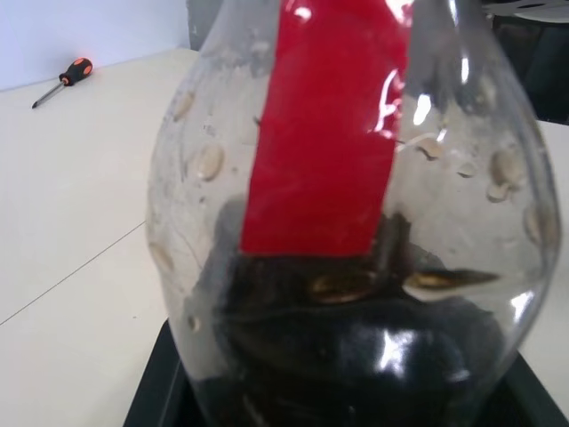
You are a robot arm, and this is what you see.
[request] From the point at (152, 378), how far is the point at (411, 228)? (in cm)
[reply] 11.2 cm
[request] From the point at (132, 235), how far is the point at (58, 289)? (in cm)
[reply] 6.7 cm
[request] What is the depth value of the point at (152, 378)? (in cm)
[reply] 6.4 cm
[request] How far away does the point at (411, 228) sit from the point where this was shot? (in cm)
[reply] 14.2 cm
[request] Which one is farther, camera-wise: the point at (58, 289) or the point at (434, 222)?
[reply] the point at (58, 289)
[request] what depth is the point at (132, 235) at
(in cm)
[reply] 28.5 cm
